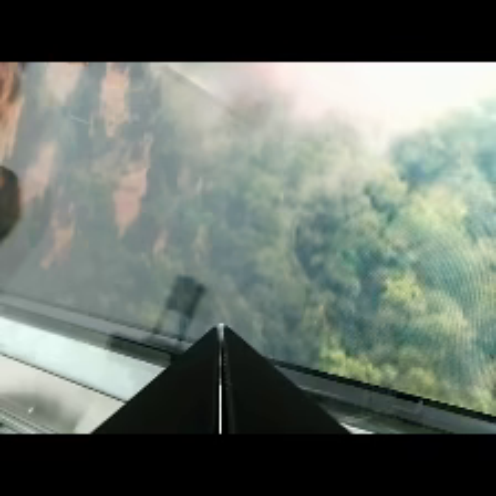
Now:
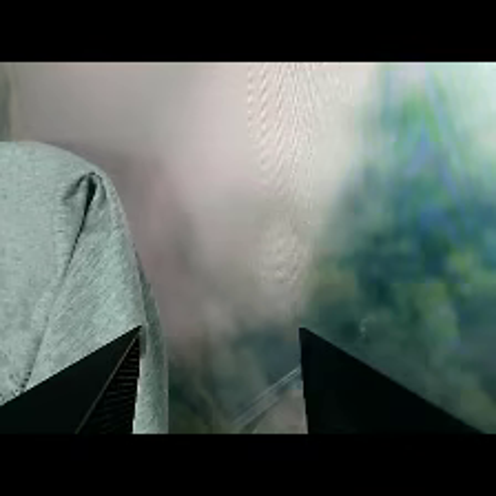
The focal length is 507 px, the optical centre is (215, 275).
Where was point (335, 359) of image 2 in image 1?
on the gripper
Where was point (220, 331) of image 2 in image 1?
out of view
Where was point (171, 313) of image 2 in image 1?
out of view
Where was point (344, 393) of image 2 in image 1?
on the gripper
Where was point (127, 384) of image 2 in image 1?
on the gripper
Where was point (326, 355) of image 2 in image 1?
on the gripper
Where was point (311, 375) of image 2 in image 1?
on the gripper
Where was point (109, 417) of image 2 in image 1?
on the gripper
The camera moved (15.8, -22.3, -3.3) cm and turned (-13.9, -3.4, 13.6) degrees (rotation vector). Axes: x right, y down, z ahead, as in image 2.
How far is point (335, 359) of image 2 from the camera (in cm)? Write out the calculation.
Match in image 1: it moves with the camera, so can't triangulate
Estimated depth ≈ 16.4 cm
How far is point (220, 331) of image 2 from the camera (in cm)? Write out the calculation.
Match in image 1: out of view, so can't triangulate
Estimated depth ≈ 26.3 cm
